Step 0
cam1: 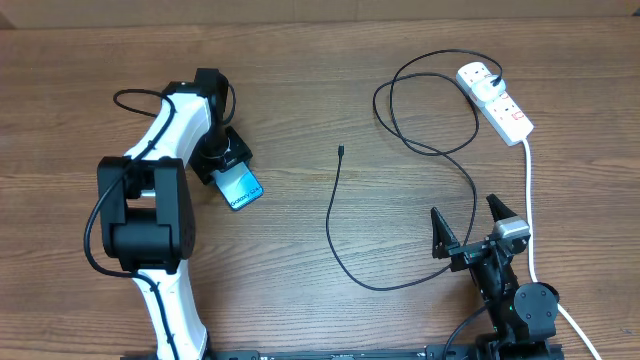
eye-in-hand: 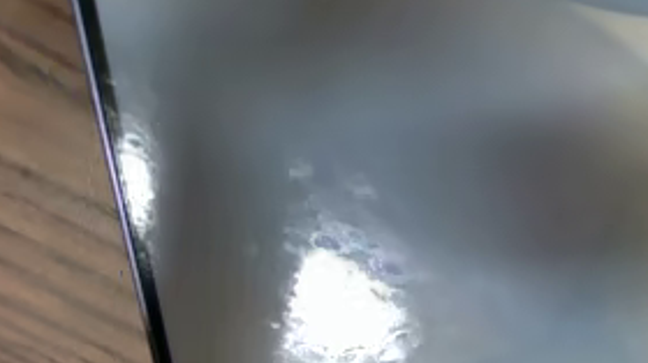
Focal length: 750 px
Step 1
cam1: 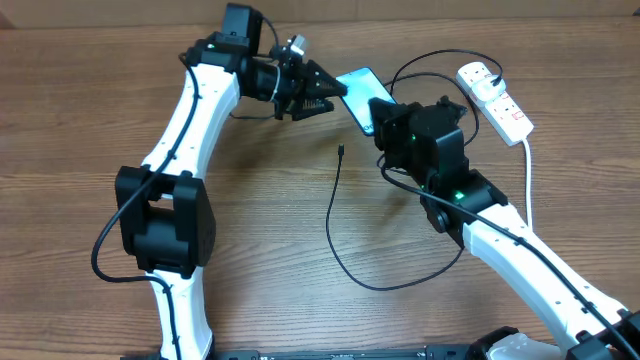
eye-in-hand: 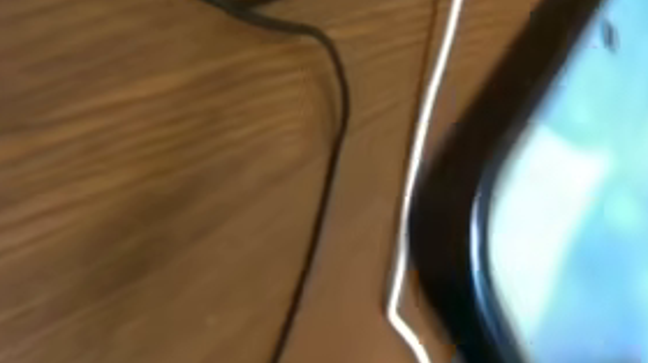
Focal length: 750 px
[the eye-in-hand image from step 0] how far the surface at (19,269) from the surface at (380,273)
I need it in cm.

That's roughly 5.2 centimeters.

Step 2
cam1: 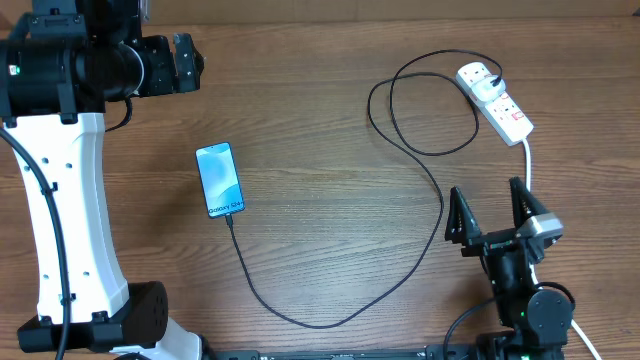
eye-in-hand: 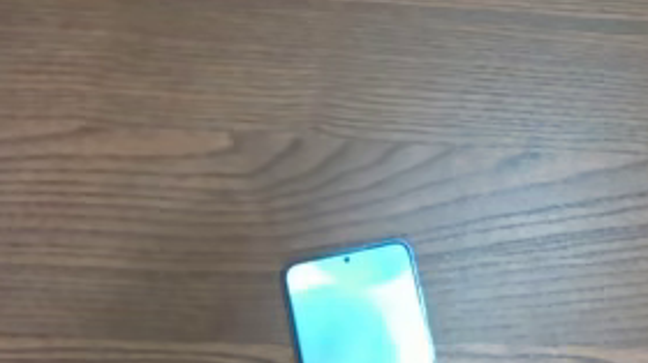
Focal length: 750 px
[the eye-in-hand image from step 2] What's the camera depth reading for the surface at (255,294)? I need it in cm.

Maybe 45.0 centimeters.

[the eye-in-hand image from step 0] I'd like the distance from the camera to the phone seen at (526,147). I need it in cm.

It's roughly 6.6 centimeters from the lens.

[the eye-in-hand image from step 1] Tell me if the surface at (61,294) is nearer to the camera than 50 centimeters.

yes

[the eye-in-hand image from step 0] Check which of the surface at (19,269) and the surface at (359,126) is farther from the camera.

It would be the surface at (19,269).

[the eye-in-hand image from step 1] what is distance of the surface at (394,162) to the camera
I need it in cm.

The camera is 53.5 centimeters from the surface at (394,162).

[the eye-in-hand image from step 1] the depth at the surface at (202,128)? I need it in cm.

Maybe 35.2 centimeters.

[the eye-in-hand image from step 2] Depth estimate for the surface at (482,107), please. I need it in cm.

I'd say 46.3 centimeters.

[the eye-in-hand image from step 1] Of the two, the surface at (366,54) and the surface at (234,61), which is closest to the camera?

Closer: the surface at (234,61)

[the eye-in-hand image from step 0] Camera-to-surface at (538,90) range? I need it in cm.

I'd say 6.4 centimeters.

